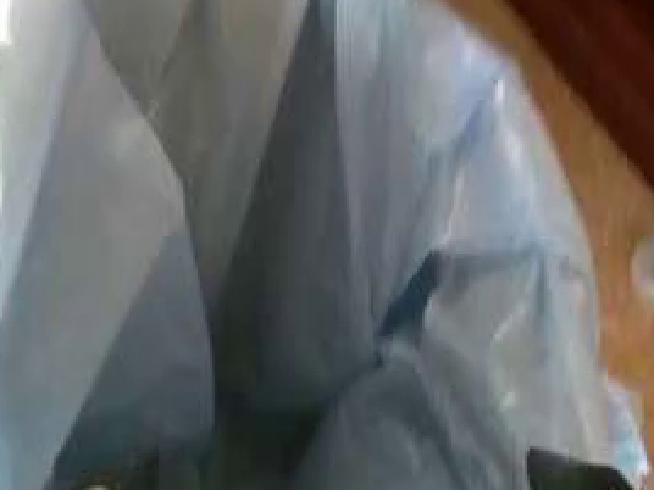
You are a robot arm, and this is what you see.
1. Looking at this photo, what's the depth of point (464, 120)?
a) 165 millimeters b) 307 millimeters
b
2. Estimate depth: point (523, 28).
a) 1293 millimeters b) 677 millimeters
b
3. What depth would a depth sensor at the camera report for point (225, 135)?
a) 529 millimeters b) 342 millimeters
b
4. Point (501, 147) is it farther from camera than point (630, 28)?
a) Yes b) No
b
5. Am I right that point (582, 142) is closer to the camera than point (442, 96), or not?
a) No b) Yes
a
